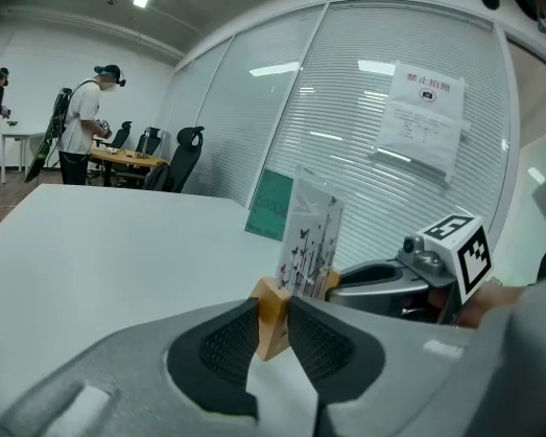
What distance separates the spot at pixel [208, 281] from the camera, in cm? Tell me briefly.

Looks like 30.8 centimetres.

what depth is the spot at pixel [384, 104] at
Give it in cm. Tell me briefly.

Depth: 49.5 centimetres.

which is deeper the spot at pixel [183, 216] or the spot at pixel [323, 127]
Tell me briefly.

Probably the spot at pixel [323, 127].

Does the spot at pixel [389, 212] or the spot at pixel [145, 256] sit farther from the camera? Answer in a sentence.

It's the spot at pixel [389, 212].

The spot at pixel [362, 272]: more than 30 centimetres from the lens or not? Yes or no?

no

